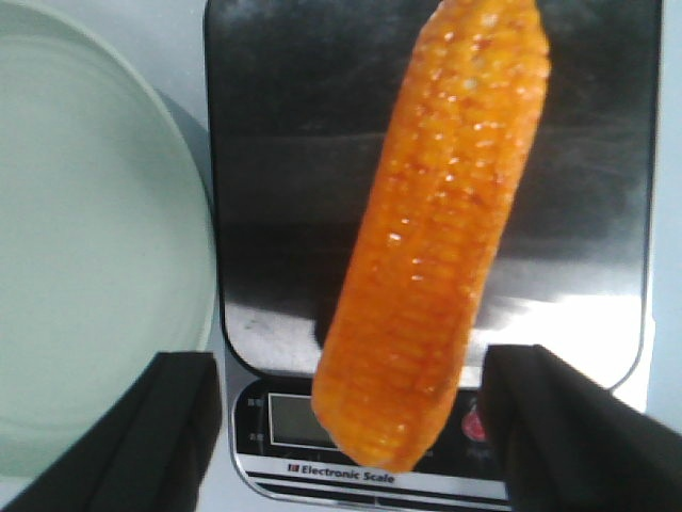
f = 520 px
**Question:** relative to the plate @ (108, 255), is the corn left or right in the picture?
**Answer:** right

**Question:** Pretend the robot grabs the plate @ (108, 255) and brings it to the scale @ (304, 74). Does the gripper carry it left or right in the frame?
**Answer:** right

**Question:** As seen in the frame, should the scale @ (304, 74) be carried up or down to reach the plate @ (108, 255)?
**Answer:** down

